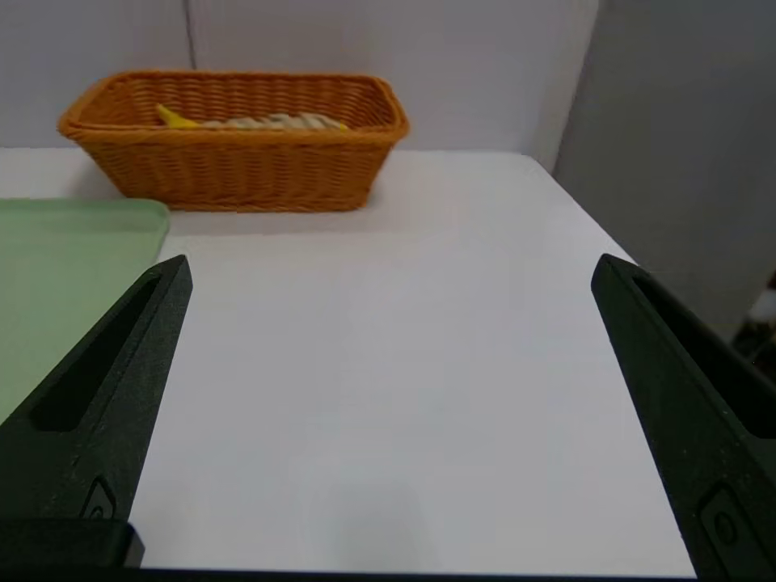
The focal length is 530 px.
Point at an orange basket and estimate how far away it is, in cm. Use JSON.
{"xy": [201, 168], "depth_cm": 44.7}
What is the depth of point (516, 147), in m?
0.656
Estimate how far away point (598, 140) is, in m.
0.659
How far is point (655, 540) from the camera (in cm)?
24.2
